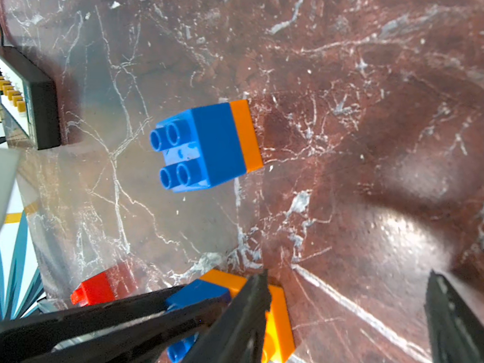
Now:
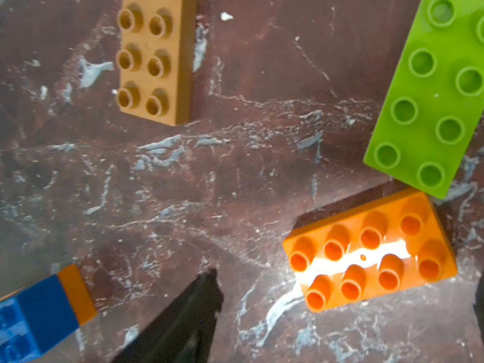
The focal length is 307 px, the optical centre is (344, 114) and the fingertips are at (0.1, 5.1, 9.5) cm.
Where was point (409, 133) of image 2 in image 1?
out of view
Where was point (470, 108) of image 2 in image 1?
out of view
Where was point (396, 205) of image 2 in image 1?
out of view
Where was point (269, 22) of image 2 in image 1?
out of view
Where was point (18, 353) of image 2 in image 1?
[189, 175]
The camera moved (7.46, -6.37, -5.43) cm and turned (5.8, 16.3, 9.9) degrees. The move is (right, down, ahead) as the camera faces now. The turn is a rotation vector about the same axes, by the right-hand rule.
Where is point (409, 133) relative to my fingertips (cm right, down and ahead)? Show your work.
In image 1: out of view, so can't triangulate
Depth by eye ≈ 10.9 cm
Right of the camera = (x - centre x) · depth / focal length = (409 - 344) · 10.9 / 307 = 2.3 cm
Down from the camera = (y - centre y) · depth / focal length = (133 - 114) · 10.9 / 307 = 0.7 cm
Offset = (right, down, depth) - fingertips = (2.3, 0.7, 10.9) - (0.1, 5.1, 9.5) = (2.2, -4.4, 1.4) cm
Between the fingers? no
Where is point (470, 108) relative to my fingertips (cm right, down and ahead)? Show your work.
In image 1: out of view, so can't triangulate
Depth by eye ≈ 10.1 cm
Right of the camera = (x - centre x) · depth / focal length = (470 - 344) · 10.1 / 307 = 4.1 cm
Down from the camera = (y - centre y) · depth / focal length = (108 - 114) · 10.1 / 307 = -0.2 cm
Offset = (right, down, depth) - fingertips = (4.1, -0.2, 10.1) - (0.1, 5.1, 9.5) = (4.0, -5.3, 0.6) cm
Between the fingers? no
